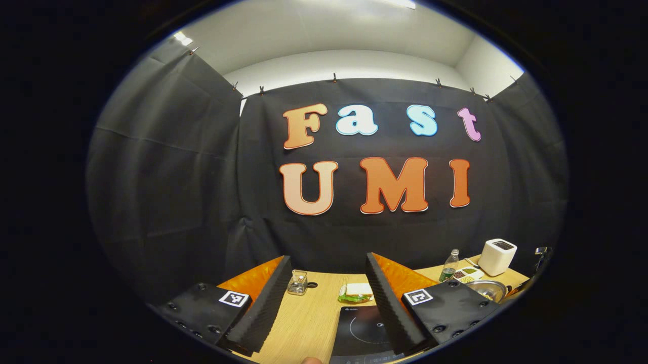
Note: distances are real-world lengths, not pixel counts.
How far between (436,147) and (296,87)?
1.033 meters

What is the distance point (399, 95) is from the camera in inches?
31.31

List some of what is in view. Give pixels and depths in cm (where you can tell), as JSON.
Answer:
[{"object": "cooktop", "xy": [362, 331]}, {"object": "small glass jar", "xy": [297, 282]}, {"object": "sandwich", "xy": [356, 292], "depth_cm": 49.2}, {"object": "pot", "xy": [487, 289]}]

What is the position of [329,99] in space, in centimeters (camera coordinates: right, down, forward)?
(3.6, -61.1, 90.0)

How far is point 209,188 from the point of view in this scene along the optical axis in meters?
0.641

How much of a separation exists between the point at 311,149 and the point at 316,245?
0.598 meters

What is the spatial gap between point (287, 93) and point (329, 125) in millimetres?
488

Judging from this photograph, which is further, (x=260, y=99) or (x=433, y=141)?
(x=260, y=99)

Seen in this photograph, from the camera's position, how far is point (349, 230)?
0.778 m

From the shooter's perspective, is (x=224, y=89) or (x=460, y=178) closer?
(x=460, y=178)

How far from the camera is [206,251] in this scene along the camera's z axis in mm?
529

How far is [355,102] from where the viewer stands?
853 millimetres

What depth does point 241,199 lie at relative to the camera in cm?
85.4

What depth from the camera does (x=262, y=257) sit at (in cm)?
83.6

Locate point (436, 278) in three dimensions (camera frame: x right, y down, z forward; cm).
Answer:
(54.6, 52.1, 50.7)

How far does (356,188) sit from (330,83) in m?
0.839

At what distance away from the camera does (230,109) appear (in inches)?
34.25
